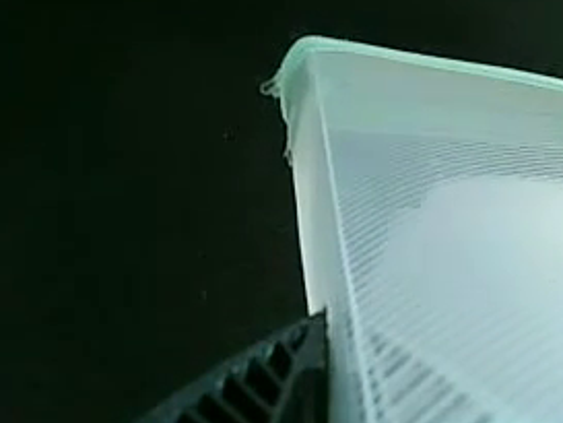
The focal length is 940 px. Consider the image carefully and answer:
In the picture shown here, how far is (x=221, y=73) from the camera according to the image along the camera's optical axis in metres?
0.306

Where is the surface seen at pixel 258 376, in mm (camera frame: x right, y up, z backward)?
(-3, -22, -124)

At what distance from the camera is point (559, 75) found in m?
0.340

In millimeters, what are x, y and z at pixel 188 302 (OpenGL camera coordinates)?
(-28, -28, -294)

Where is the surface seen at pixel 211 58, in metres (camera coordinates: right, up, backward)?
(-0.022, 0.049, -0.306)

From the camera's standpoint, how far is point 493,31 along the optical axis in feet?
1.098

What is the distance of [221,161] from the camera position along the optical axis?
0.991 ft

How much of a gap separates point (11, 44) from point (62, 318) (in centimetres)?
8.3

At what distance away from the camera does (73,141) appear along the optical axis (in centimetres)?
29.2

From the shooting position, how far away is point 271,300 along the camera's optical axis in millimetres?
301

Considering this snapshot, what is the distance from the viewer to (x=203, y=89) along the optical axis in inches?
11.96

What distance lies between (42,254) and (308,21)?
0.373 feet

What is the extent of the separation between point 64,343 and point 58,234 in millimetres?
32

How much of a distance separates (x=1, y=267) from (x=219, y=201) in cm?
6.6

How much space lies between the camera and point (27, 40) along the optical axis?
0.293 m

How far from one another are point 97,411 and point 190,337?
0.034 metres

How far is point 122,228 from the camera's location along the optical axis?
292 millimetres
